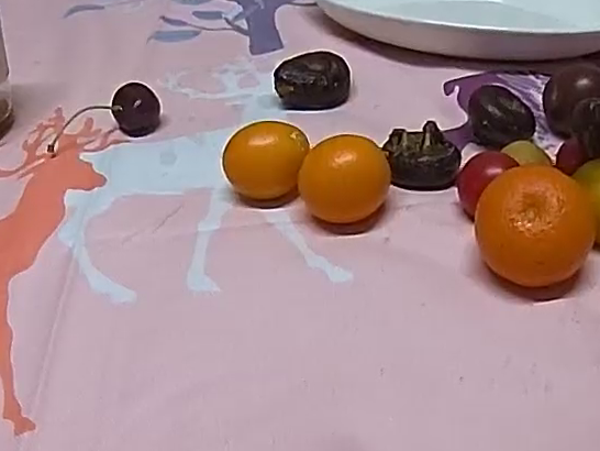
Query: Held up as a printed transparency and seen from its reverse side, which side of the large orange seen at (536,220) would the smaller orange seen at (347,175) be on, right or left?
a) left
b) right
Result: b) right
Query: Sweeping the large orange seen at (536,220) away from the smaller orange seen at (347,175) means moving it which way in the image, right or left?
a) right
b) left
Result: a) right
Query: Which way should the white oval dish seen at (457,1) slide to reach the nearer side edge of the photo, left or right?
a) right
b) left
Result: a) right
